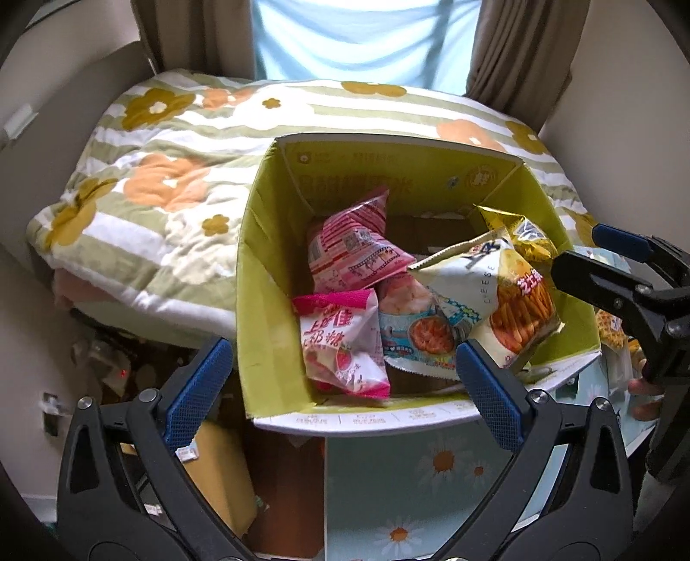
Find the distance between the surface at (388, 222) and the camera. Measure in inches. 13.4 in.
Looking at this photo, what's the depth of the surface at (256, 236), in inches? 8.0 in.
Along the viewing direction, how far away is the surface at (443, 436), in inches? 8.8 in.
depth of the surface at (231, 133)
Measure in inches. 28.4 in.
Would you say the surface at (217, 169) is behind the surface at (352, 414), depth-wise, from the camera's view? (yes/no) Yes.
Please report the distance between the lens and the surface at (278, 72). Measure in inches. 43.7 in.
